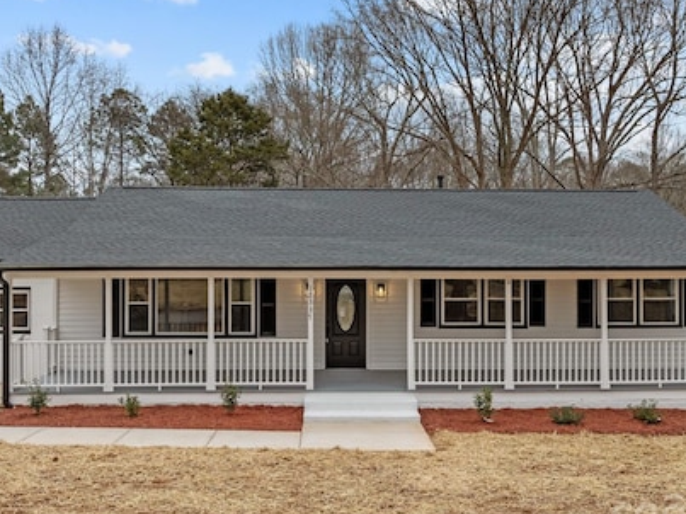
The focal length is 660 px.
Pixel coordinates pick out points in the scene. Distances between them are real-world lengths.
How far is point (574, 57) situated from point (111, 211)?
19.0 meters

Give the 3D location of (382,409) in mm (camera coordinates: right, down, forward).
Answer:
(671, 2591, 11185)

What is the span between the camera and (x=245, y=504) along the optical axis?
22.8 ft

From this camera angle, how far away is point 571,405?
11595 mm

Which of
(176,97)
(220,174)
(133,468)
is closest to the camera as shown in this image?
(133,468)

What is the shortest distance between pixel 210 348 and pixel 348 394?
2.61 meters

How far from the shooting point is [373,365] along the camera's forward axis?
13.7m

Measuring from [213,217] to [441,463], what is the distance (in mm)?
7993

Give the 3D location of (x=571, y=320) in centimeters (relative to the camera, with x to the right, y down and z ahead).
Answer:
(464, 130, 1322)

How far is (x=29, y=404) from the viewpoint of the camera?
38.4 ft

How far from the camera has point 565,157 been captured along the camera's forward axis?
30611mm

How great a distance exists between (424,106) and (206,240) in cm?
1698

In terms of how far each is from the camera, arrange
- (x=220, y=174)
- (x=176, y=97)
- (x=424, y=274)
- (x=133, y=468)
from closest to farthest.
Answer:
(x=133, y=468), (x=424, y=274), (x=220, y=174), (x=176, y=97)

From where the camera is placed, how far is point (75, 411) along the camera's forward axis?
37.4 feet

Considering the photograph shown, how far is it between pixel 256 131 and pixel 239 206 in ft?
47.9

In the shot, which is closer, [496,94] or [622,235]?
[622,235]

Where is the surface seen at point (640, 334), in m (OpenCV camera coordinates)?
(5.96, 1.55, 12.95)

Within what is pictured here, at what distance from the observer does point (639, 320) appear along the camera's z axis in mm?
13006

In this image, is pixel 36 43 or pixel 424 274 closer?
pixel 424 274

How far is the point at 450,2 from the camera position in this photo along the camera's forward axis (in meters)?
24.7

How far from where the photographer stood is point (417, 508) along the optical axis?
6873 mm

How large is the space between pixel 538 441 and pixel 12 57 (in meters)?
29.6

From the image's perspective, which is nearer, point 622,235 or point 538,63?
point 622,235
